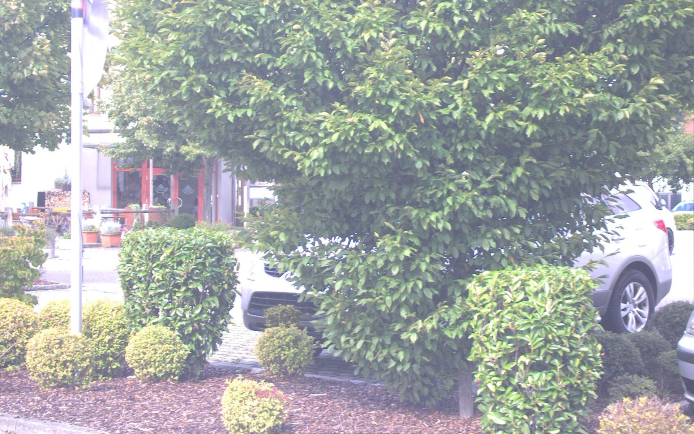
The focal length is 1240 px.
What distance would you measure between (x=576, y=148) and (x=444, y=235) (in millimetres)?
901

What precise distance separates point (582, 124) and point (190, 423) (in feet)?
10.6

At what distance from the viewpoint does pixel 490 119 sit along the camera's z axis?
6.52 metres

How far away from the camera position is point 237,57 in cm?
628

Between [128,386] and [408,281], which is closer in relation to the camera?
[408,281]

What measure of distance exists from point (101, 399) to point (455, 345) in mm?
3176

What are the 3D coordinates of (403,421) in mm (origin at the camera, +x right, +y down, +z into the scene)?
(344, 1211, 7236)

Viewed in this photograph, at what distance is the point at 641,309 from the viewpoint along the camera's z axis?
12.1 metres

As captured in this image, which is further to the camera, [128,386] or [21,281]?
[21,281]

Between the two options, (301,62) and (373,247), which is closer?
(301,62)

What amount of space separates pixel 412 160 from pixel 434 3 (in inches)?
30.7

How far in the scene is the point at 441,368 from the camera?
6855 mm

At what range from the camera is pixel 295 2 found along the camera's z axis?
5966mm

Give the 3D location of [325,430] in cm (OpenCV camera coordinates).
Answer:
(-12, 127, 729)

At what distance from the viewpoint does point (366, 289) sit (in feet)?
22.1

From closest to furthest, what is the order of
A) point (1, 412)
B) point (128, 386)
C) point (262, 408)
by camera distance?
point (262, 408)
point (1, 412)
point (128, 386)

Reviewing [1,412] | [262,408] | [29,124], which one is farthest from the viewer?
[29,124]

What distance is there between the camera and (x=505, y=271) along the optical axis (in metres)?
6.68

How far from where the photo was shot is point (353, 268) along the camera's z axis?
7124mm

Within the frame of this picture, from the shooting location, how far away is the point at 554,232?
279 inches

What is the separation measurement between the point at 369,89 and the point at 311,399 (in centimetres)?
273

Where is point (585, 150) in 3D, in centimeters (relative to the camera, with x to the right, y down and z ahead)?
(129, -33, 665)

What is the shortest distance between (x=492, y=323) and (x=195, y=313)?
372cm
